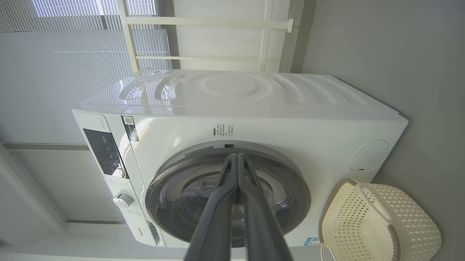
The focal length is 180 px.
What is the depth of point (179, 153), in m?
0.42
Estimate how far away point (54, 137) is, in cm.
133.5
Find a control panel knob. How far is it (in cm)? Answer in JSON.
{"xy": [121, 199], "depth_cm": 49.0}
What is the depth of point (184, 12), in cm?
99.6
